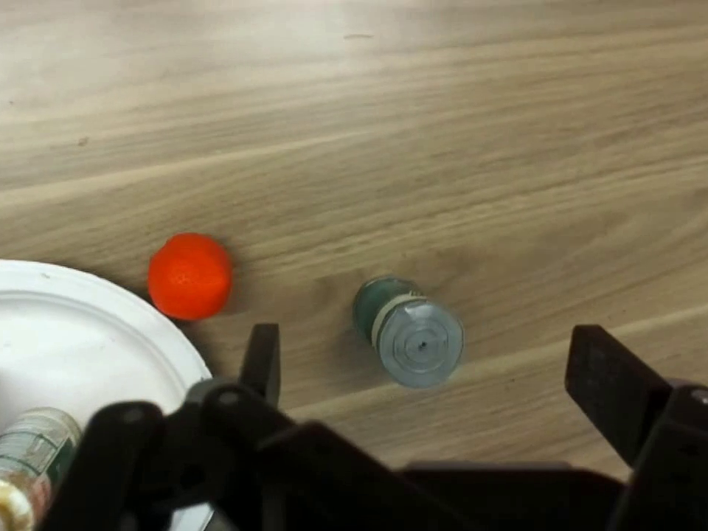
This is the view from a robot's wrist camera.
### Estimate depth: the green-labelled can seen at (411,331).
0.267 m

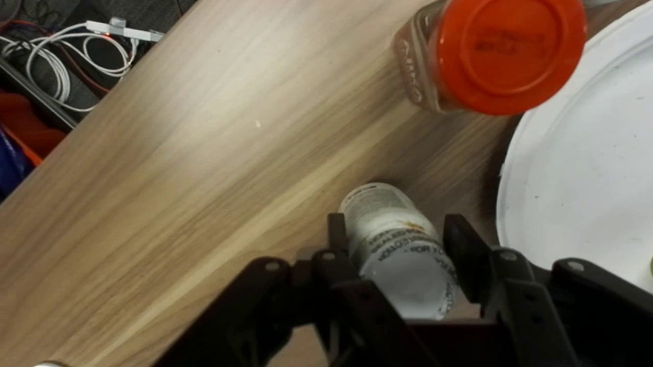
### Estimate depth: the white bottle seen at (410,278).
0.139 m

